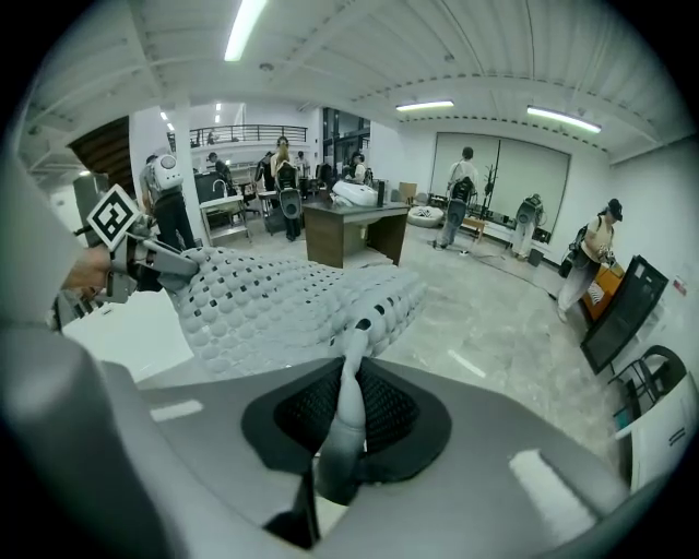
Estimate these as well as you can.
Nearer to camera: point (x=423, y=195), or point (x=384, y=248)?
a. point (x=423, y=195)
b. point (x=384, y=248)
b
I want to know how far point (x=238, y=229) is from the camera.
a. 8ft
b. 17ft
a
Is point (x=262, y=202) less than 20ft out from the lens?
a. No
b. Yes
b
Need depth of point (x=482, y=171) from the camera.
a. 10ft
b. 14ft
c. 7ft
a
